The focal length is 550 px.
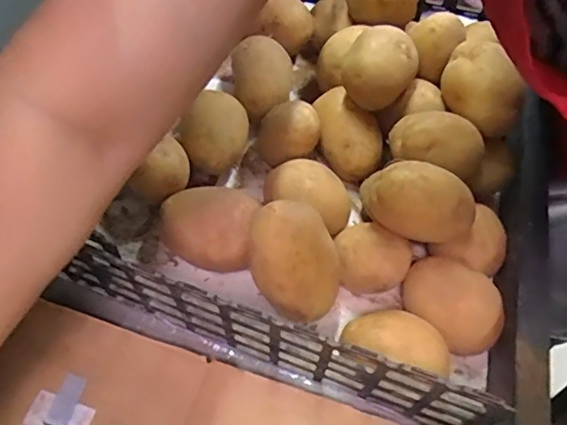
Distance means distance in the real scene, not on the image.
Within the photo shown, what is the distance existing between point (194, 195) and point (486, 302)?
256mm

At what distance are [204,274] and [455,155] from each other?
24.6 centimetres

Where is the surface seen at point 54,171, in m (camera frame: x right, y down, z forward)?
(-0.114, -0.020, 0.272)

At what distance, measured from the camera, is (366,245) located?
0.46 meters

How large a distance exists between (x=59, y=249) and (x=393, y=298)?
299 millimetres

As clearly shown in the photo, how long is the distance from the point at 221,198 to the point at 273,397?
0.17 m

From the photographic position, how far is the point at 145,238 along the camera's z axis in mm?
516

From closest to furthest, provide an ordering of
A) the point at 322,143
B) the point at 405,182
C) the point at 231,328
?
the point at 231,328, the point at 405,182, the point at 322,143

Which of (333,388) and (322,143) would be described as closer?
(333,388)

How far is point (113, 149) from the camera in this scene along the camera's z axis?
284 millimetres

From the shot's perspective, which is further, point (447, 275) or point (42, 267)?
point (447, 275)

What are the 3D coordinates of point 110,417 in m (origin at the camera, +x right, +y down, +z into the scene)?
(-0.127, 0.150, 0.401)

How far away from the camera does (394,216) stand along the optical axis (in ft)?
1.47

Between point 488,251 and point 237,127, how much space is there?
0.26m

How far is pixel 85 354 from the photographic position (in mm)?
417

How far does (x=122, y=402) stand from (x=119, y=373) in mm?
22

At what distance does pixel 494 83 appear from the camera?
0.49m

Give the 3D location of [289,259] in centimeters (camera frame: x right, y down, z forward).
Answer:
(0.5, 3.6, 41.9)

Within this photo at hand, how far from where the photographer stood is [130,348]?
1.390ft

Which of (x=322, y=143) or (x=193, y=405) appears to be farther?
(x=322, y=143)

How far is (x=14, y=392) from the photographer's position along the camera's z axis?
1.324 ft

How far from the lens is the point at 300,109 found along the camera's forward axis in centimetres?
51.8

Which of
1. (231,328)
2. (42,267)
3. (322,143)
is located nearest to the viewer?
(42,267)
